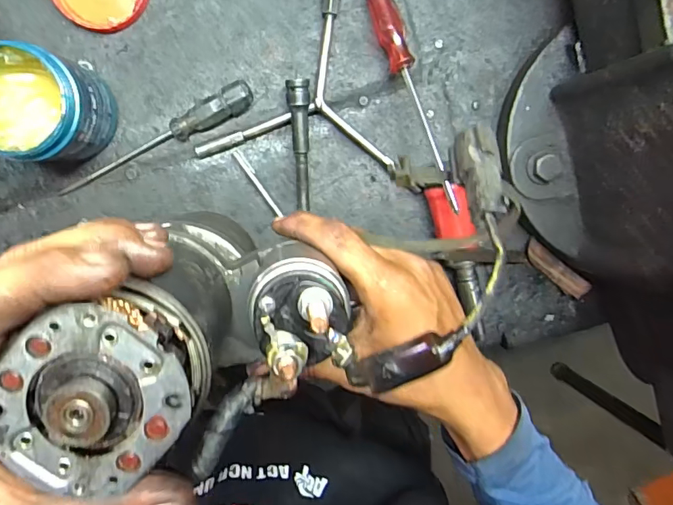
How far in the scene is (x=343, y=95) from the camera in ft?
1.557

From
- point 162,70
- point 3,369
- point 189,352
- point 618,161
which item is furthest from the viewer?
point 162,70

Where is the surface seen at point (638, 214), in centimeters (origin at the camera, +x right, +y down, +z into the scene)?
(23.9, -3.1, 39.5)

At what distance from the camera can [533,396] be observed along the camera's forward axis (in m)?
1.817

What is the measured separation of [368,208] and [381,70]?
5.33 inches

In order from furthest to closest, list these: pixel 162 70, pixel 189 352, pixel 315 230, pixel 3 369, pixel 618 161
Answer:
pixel 162 70, pixel 618 161, pixel 315 230, pixel 189 352, pixel 3 369

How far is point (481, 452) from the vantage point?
11.59 inches

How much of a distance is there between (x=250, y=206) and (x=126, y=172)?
0.420ft

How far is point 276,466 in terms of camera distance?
1.053ft

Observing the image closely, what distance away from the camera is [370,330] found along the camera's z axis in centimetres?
27.8

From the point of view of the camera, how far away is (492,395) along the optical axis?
294 mm

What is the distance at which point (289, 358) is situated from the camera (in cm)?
20.2

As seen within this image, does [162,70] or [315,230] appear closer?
[315,230]

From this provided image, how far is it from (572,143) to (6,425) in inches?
18.53

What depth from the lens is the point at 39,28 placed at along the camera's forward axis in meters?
0.436

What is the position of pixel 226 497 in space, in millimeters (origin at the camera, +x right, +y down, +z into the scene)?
(-65, 145, 281)

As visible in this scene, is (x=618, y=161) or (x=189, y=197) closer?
(x=618, y=161)

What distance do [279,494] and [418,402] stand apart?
0.107 m

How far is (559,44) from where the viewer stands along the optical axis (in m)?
0.453

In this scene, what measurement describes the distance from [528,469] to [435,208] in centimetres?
24.4

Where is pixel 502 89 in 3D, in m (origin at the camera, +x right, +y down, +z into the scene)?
(0.165, -0.163, 0.487)

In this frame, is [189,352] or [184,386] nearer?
[184,386]

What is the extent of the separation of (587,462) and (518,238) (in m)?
1.542
